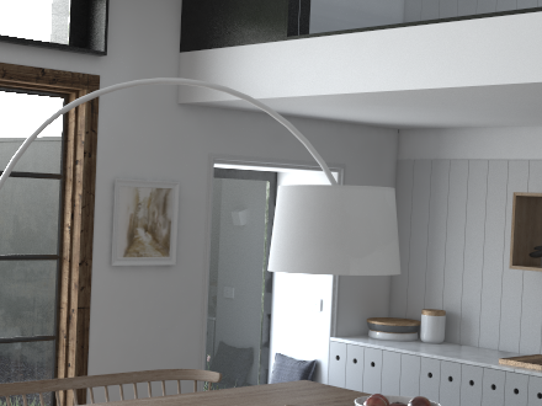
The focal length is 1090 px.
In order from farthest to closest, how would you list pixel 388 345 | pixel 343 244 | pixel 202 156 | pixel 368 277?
pixel 368 277
pixel 388 345
pixel 202 156
pixel 343 244

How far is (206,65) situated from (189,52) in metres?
0.18

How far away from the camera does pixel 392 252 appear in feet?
11.7

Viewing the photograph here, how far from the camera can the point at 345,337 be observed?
23.3 ft

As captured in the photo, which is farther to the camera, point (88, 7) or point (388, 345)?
point (388, 345)

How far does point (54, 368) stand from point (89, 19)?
74.3 inches

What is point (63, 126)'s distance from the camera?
5838mm

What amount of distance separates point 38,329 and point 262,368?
212cm

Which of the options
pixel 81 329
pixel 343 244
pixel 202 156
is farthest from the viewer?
pixel 202 156

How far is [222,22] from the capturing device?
5.90m

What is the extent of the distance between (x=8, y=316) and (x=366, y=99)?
85.0 inches

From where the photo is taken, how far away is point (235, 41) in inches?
229

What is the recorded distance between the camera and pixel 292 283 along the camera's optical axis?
7.36 meters

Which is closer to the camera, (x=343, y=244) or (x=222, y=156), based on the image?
(x=343, y=244)

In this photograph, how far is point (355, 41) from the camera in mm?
5167

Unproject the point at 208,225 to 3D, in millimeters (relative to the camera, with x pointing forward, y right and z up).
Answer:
(6340, -363, -134)

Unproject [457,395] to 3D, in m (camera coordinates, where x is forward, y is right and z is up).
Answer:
(6.30, 1.09, -1.12)

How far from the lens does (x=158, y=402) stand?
15.0ft

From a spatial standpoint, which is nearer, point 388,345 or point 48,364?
point 48,364

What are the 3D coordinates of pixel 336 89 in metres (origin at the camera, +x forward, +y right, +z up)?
(5.25, 0.31, 0.55)

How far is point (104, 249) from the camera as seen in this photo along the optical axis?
587 centimetres

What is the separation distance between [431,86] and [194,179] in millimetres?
1890

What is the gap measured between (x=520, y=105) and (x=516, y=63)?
0.93 meters
